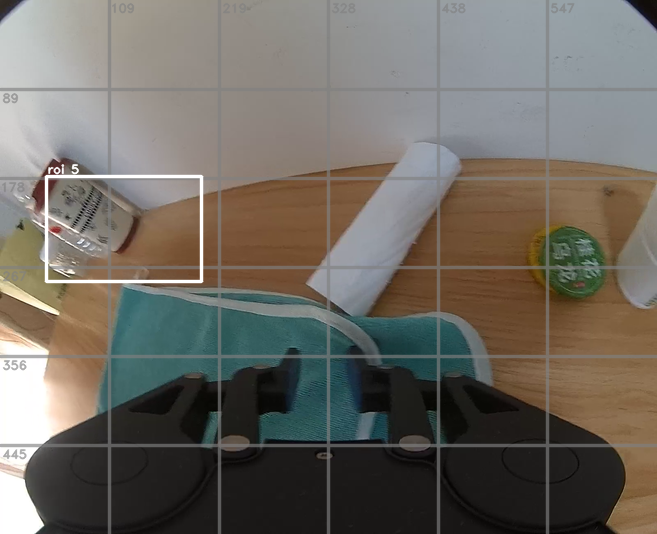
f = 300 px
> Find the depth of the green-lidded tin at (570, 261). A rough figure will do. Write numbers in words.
Eleven centimetres
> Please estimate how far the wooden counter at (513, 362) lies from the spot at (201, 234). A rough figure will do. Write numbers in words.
Twenty-nine centimetres
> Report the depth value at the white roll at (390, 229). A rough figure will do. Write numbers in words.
Seventeen centimetres
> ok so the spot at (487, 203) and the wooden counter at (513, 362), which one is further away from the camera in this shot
The spot at (487, 203)
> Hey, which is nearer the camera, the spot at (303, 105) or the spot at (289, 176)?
The spot at (303, 105)
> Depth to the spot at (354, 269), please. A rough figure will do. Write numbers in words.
Seventeen centimetres
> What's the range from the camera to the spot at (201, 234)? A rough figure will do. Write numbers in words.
Thirty centimetres
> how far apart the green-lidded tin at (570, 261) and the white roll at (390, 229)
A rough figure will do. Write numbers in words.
Ten centimetres
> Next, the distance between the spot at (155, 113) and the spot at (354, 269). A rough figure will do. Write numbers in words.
Twenty-three centimetres
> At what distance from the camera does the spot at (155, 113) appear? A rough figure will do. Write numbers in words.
Twenty-two centimetres
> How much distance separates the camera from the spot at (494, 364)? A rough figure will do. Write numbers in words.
Thirteen centimetres
